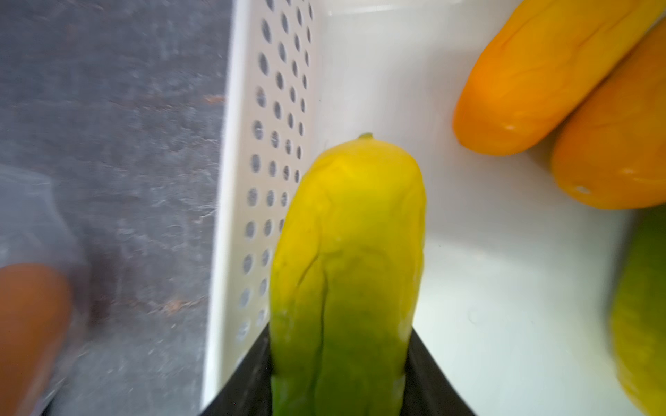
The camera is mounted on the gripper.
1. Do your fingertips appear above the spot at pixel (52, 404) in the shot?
yes
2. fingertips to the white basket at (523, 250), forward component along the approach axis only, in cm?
approx. 5.1 cm
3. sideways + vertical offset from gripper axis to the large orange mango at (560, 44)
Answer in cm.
9.6 cm to the right and 10.0 cm up
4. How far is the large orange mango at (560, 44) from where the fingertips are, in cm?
approx. 15.0 cm
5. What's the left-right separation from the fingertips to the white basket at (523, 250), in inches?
4.4 in to the right
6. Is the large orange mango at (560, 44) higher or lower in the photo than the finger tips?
higher
